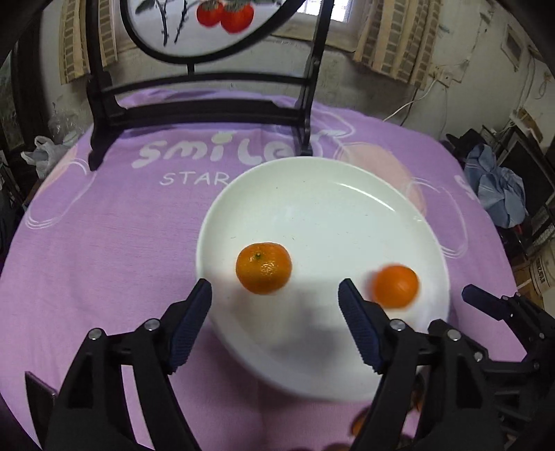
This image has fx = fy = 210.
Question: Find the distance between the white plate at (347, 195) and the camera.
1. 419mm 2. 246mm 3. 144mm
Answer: 2

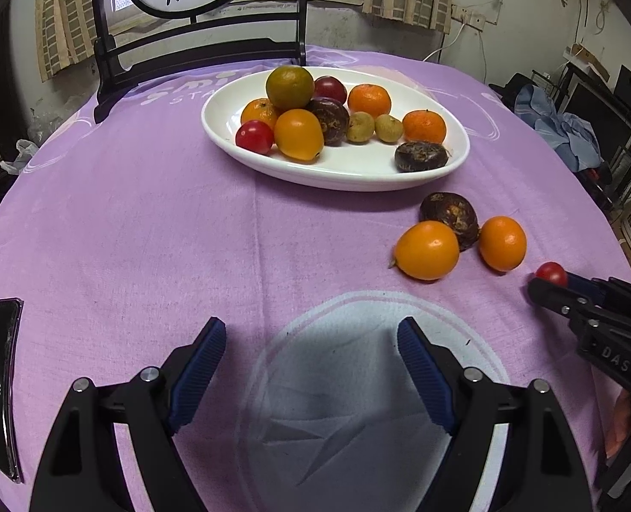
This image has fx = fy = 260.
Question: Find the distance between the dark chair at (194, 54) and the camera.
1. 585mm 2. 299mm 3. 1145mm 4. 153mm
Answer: 2

